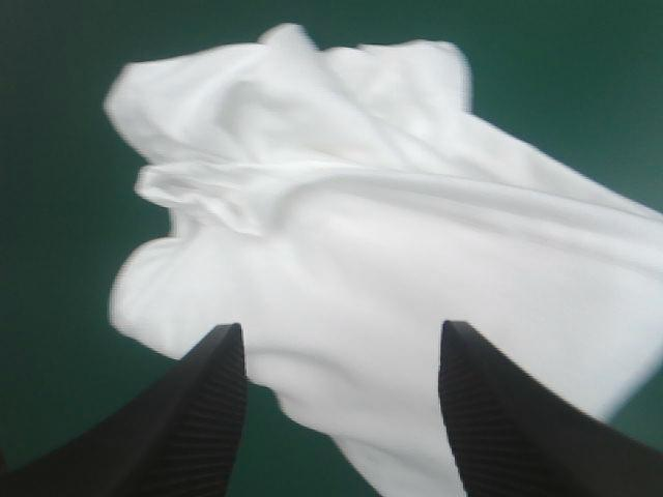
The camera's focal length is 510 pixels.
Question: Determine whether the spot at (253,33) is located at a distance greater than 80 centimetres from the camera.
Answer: Nope

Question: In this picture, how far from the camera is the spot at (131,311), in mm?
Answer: It's about 323 millimetres away.

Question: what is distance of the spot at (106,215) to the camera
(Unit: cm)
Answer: I'd say 35.8 centimetres.

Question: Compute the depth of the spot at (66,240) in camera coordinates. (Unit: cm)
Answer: Around 37.8 centimetres.

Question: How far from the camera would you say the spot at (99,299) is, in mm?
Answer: 359 millimetres or so.

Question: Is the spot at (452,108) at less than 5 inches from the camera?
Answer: Nope

